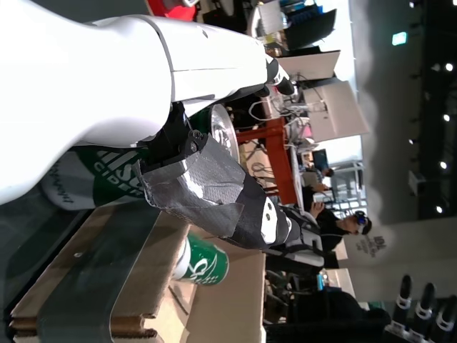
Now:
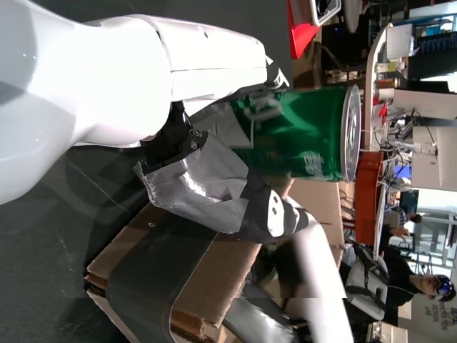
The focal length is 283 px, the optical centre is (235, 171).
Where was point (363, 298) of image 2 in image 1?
[303, 252]
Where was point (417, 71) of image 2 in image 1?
[295, 42]
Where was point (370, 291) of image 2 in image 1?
[307, 245]
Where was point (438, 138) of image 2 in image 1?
[325, 96]
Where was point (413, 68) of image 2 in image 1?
[291, 40]
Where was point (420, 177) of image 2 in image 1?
[319, 132]
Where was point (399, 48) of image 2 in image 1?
[273, 23]
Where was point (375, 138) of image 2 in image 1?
[274, 106]
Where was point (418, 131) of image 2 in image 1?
[307, 93]
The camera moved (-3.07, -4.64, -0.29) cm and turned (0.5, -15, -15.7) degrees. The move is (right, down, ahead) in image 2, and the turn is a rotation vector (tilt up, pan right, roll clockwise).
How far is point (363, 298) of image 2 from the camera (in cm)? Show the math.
In image 1: (303, 252)
Lens distortion: small
Without the rotation = (303, 252) rotated by (-0.5, 15, 15.7) degrees = (359, 290)
Shift in y = 290 - 298 = -8 px, too small to triangulate
Estimated depth ≈ 156.8 cm
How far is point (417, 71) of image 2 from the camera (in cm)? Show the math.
In image 1: (295, 42)
Lens distortion: small
Without the rotation = (295, 42) rotated by (-0.5, 15, 15.7) degrees = (416, 64)
Shift in y = 64 - 71 = -7 px, too small to triangulate
Estimated depth ≈ 192.1 cm
